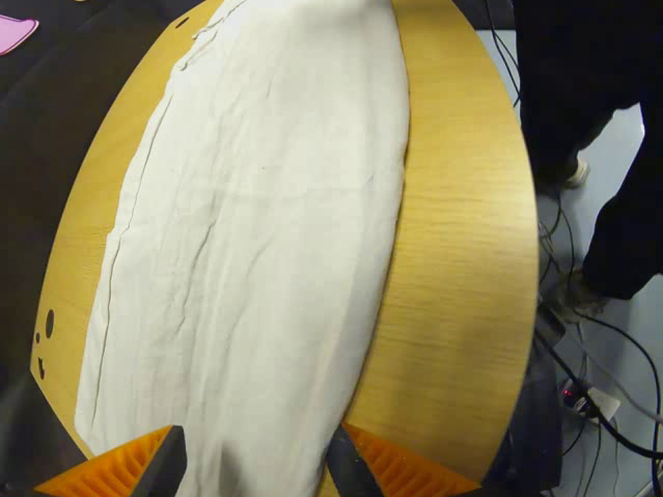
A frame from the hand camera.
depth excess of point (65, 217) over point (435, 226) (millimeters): 340
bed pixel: Not found.
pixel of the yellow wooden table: (465, 251)
